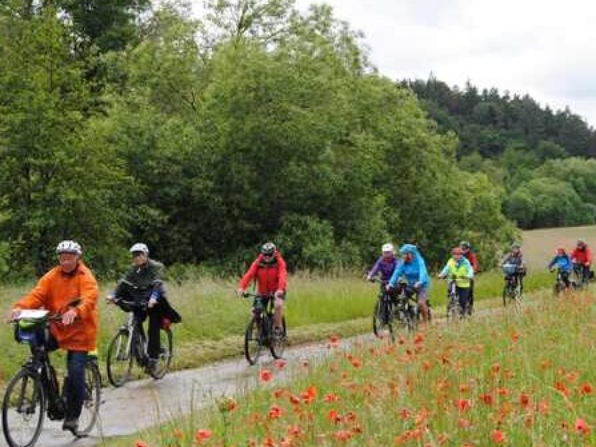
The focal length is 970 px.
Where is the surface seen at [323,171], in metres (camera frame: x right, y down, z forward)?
(0.89, -1.84, 34.22)

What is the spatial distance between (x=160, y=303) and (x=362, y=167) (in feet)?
79.8

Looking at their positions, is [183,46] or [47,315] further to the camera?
[183,46]

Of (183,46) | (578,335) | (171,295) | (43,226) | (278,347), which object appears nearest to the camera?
(578,335)

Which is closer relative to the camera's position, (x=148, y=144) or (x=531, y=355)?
(x=531, y=355)

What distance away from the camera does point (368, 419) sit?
5.76 metres

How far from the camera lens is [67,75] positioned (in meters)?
25.5

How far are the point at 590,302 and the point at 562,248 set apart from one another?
621 inches

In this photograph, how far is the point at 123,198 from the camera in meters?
30.7

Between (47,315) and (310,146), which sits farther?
(310,146)

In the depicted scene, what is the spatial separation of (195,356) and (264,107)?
60.8 ft

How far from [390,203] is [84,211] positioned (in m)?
20.2

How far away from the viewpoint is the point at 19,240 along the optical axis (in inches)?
925

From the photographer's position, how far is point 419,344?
9.35 metres

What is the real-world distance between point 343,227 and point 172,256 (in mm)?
6680

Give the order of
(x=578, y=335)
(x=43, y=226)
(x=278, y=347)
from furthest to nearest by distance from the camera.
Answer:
(x=43, y=226) → (x=278, y=347) → (x=578, y=335)

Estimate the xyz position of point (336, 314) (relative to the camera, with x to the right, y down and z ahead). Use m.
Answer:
(0.93, 2.18, 23.23)

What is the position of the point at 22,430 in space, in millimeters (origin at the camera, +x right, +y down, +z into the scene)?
(-2628, 1968, 9132)

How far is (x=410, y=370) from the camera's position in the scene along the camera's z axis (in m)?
7.55

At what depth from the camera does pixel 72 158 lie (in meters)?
25.0

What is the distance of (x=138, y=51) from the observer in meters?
40.7

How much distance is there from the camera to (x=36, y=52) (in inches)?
979

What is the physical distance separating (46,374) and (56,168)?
54.3 ft
